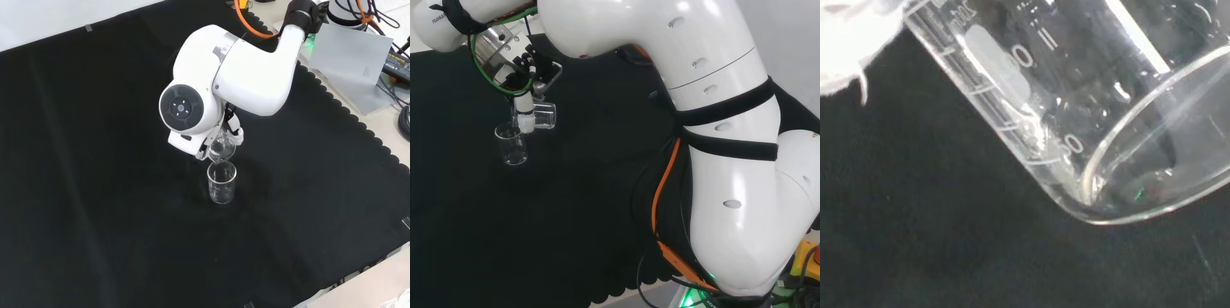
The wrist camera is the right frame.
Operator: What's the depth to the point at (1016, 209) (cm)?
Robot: About 25.5 cm.
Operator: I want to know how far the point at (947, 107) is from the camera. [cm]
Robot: About 25.4 cm.
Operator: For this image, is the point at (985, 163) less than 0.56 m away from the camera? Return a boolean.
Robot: True
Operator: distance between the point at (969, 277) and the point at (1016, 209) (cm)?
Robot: About 3.2 cm.
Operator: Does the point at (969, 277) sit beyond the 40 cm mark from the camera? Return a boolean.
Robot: False
